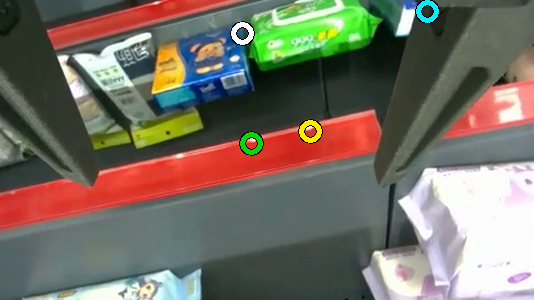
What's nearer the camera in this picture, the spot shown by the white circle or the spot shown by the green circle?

spot shown by the green circle

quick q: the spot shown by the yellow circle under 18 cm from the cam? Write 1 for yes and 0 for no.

0

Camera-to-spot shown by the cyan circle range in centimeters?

8.7

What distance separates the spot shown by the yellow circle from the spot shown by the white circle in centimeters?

36.1

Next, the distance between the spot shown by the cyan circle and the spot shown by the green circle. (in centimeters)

27.7

